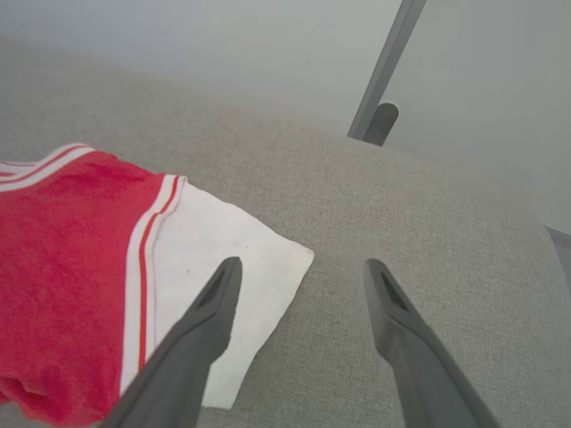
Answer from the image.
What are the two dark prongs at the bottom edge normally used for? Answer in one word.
Gripping
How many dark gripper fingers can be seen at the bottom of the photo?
Two
Ranking pixel <156, 160> and pixel <83, 11> by distance from the camera, which comes out farther? Answer in a sentence.
Pixel <83, 11> is further.
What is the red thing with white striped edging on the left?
A piece of fabric, perhaps clothing
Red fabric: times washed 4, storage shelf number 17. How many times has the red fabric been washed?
4 times
